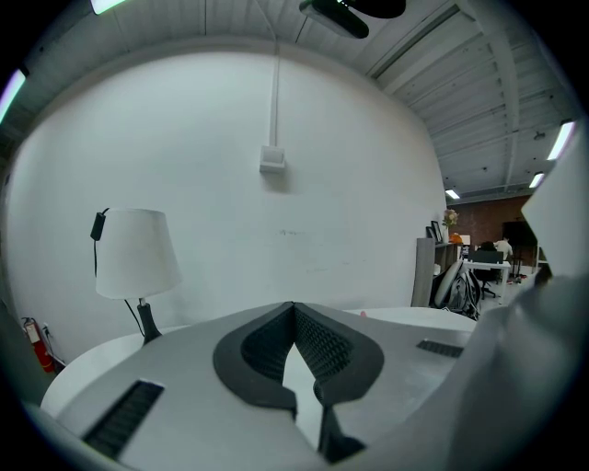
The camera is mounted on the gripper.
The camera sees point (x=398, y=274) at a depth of 0.703 meters.
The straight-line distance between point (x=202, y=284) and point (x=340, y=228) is 0.560 meters.
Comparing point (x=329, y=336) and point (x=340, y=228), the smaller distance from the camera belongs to point (x=329, y=336).
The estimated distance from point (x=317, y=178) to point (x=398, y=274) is 0.720 meters.
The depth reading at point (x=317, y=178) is 0.531 meters.
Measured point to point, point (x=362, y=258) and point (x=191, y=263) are 0.685 meters apart.
